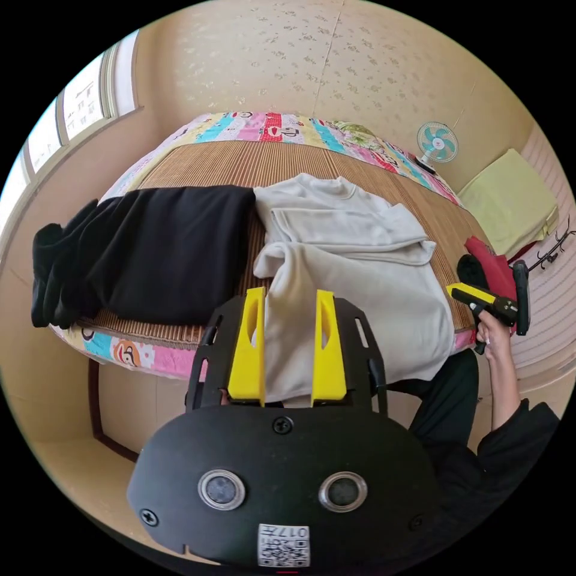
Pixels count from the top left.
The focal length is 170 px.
(1) In this picture, how far from the camera is the surface at (234, 150)? Use cm.
Solution: 51.1 centimetres
(2) Judge whether the surface at (263, 147) lies more than 20 centimetres away from the camera.
Solution: yes
(3) Can you tell me whether the surface at (390, 349) or the surface at (162, 317) is closer to the camera?
Solution: the surface at (162, 317)
(4) So how much further back is the surface at (384, 189) than the surface at (331, 444), then? Use cm.
Solution: 50.7 centimetres
(5) distance from camera to the surface at (306, 221)? Use cm.
Solution: 32.1 centimetres
(6) Judging from the image, how far is the surface at (390, 349) from the surface at (306, 221)? Use cm.
Solution: 29.0 centimetres
